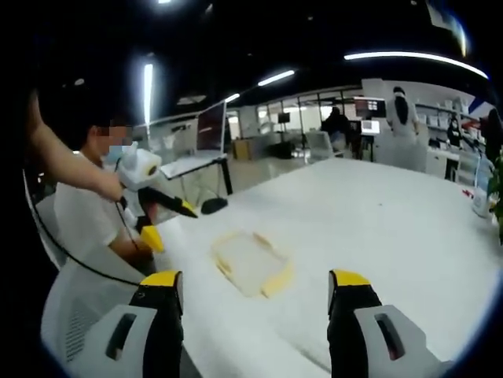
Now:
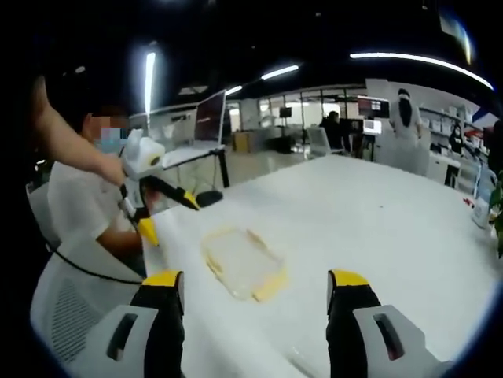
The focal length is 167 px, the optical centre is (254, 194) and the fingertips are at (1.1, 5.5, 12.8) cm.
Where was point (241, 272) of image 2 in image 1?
[249, 272]
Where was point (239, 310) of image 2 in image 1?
[248, 306]
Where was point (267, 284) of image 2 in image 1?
[273, 282]
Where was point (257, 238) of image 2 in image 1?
[263, 239]
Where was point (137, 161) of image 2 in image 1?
[136, 171]
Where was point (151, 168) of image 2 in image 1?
[149, 179]
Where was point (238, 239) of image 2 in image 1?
[245, 241]
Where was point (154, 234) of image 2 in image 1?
[159, 240]
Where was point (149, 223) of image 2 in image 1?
[153, 230]
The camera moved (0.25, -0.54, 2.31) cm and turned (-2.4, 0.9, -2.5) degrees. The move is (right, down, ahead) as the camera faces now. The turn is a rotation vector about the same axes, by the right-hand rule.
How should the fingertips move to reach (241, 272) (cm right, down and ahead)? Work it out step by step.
Same point in image 1: (249, 272)
Lens distortion: small
With the camera's turn undone = (249, 272) rotated by (2.4, -0.9, 2.5) degrees = (243, 263)
Disparity in y = 263 - 272 = -9 px, too small to triangulate
Estimated depth ~ 26.8 cm
Right of the camera ~ -2.2 cm
Down from the camera ~ 13.7 cm
Offset = (right, down, depth) - fingertips = (-2.2, 13.7, 26.8) - (1.1, 5.5, 12.8) = (-3.3, 8.2, 14.0) cm
Between the fingers? no
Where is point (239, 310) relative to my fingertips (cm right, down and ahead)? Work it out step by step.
Same point in image 1: (248, 306)
Lens distortion: too large to triangulate
Estimated depth ~ 19.8 cm
Right of the camera ~ -2.2 cm
Down from the camera ~ 16.8 cm
Offset = (right, down, depth) - fingertips = (-2.2, 16.8, 19.8) - (1.1, 5.5, 12.8) = (-3.3, 11.3, 7.0) cm
Between the fingers? no
